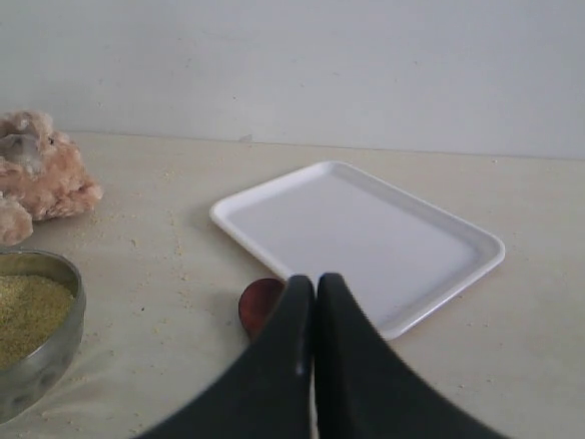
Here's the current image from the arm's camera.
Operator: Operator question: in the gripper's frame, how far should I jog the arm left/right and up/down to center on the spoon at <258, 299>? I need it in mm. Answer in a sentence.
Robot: Move 44 mm left and 155 mm down.
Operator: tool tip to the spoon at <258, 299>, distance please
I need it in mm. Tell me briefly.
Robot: Something like 283 mm.
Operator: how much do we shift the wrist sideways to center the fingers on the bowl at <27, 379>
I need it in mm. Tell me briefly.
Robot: Just about 173 mm left.
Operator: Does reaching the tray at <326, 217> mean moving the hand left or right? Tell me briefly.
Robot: Easy: right.
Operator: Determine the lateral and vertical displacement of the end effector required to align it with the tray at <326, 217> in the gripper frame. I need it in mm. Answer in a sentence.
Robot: Move the gripper 13 mm right and 154 mm down.
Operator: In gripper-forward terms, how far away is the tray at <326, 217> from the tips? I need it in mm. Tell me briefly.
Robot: The tray at <326, 217>: 381 mm.
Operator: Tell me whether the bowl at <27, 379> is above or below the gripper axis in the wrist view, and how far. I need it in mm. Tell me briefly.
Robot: 146 mm down in the wrist view.
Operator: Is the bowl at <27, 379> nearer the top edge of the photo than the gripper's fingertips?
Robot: No.
